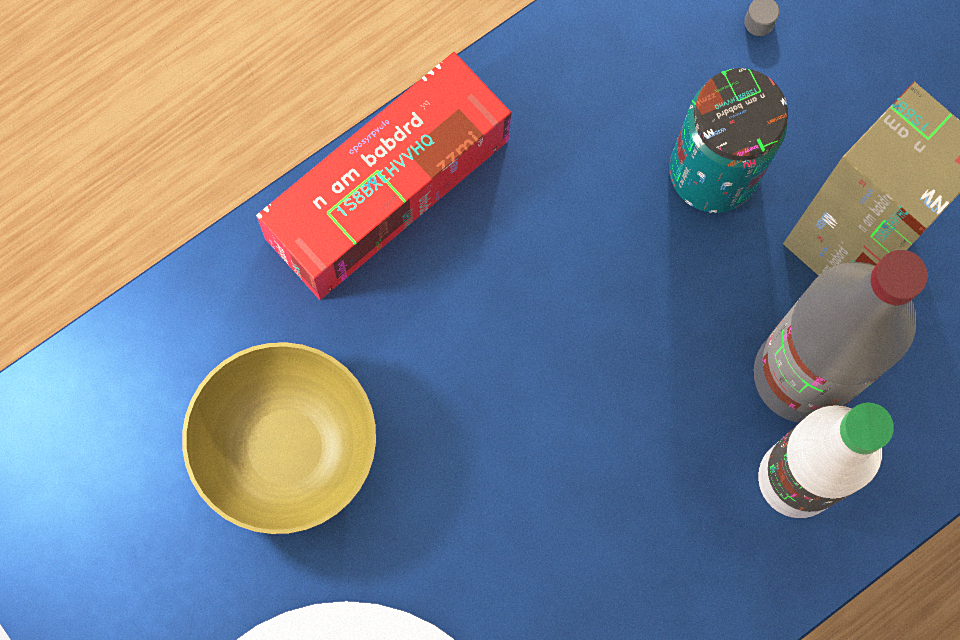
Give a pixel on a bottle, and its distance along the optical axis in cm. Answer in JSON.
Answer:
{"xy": [825, 458], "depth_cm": 117.0}

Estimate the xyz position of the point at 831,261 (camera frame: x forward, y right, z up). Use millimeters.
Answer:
(1329, 261, 43)

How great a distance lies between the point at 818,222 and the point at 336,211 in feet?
1.145

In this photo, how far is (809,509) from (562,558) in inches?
7.24

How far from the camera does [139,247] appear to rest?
2019 millimetres

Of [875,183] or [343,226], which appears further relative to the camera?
[343,226]

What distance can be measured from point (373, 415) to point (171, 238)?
0.796 meters

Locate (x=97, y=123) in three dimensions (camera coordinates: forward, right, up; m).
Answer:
(2.051, -0.438, 0.225)

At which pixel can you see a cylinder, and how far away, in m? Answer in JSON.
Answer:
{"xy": [761, 17], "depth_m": 1.394}

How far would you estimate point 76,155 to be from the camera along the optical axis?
80.38 inches

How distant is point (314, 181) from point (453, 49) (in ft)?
2.624

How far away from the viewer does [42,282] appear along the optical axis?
2007mm

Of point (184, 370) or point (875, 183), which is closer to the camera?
point (875, 183)

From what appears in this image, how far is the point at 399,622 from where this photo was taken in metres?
1.289

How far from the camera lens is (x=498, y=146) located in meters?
1.383

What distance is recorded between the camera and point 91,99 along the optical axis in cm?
205.7

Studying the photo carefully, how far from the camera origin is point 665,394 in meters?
1.350

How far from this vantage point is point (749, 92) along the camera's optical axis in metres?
1.259

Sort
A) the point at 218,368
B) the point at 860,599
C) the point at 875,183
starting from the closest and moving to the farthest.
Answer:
the point at 875,183
the point at 218,368
the point at 860,599
